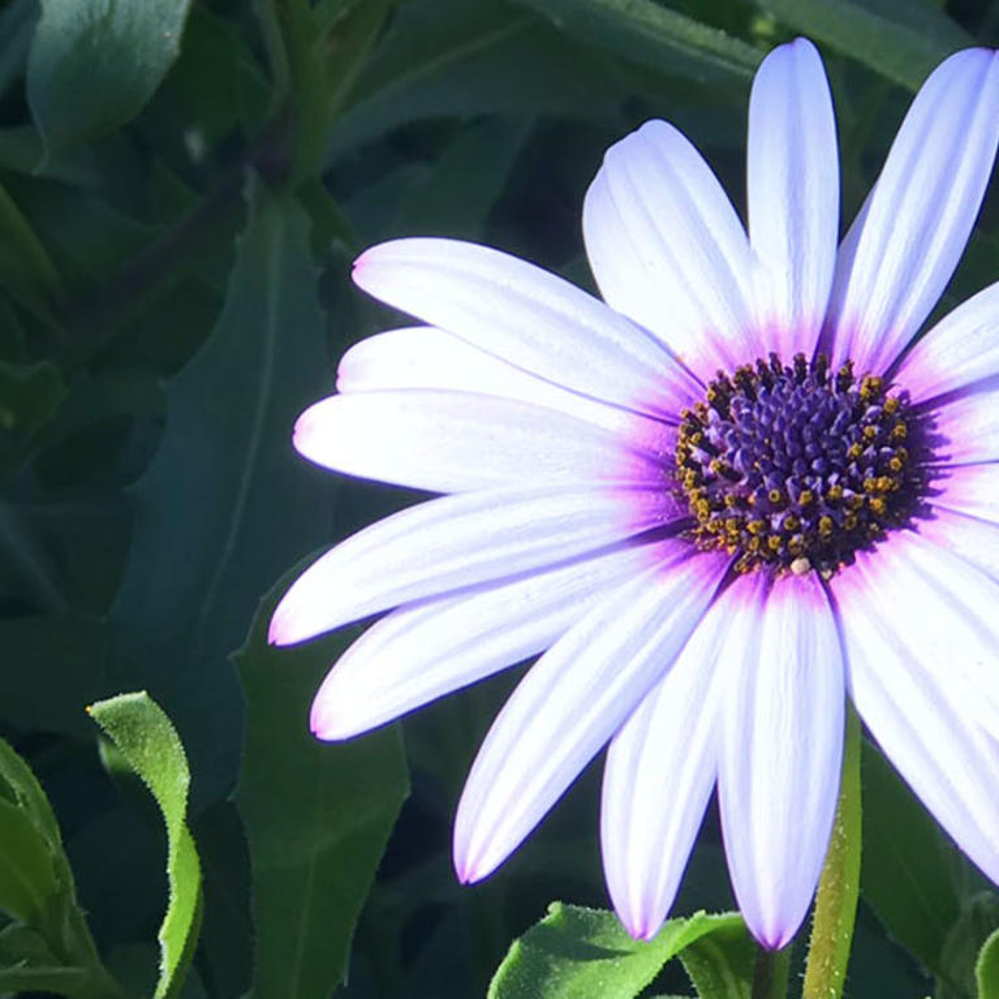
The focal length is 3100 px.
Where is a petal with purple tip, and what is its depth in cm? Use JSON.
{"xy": [780, 748], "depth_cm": 17.1}
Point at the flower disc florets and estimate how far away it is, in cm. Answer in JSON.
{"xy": [796, 464], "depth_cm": 20.2}
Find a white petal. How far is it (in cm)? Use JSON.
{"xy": [461, 548], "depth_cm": 18.3}
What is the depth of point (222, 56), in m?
0.285
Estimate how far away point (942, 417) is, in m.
0.191
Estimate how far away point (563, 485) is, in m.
0.191
